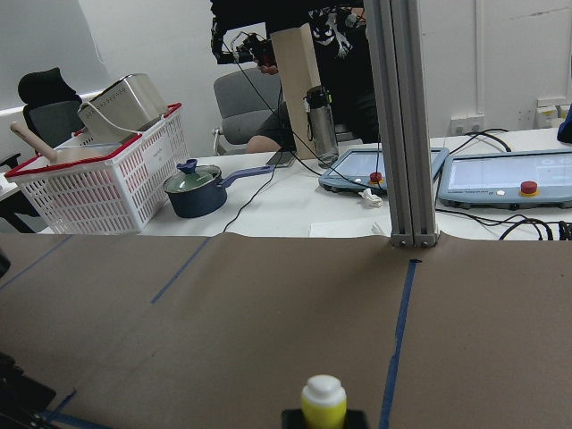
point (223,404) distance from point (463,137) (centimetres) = 102.6
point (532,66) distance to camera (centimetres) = 207.4
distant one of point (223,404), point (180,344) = point (180,344)
